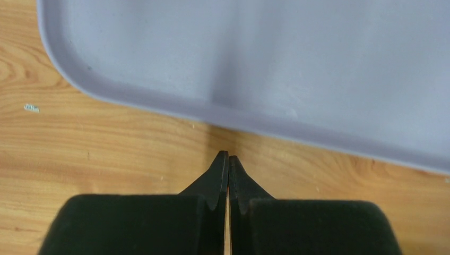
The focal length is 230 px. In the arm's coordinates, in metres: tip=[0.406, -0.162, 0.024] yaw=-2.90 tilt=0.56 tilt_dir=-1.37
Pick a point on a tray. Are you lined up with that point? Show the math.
Tray: at (318, 73)
Going straight down, the gripper lands at: (227, 154)
Gap right in the picture: about 0.052 m
Gap up in the picture: about 0.055 m
Picture right, in the arm's axes = (cos(yaw), sin(yaw)) = (cos(-2.90), sin(-2.90)) = (-0.971, -0.239)
Picture up, in the arm's axes = (-sin(yaw), cos(yaw)) = (0.239, -0.971)
Move = gap right * picture right + gap up * picture up = 0.052 * (-0.971, -0.239) + 0.055 * (0.239, -0.971) = (-0.037, -0.066) m
Target = tip + move = (0.406, -0.162) + (-0.037, -0.066) = (0.369, -0.228) m
Length of the move = sqrt((-0.037)^2 + (-0.066)^2) = 0.076 m
Lined up (within 0.02 m)? 0.076 >= 0.02, so no
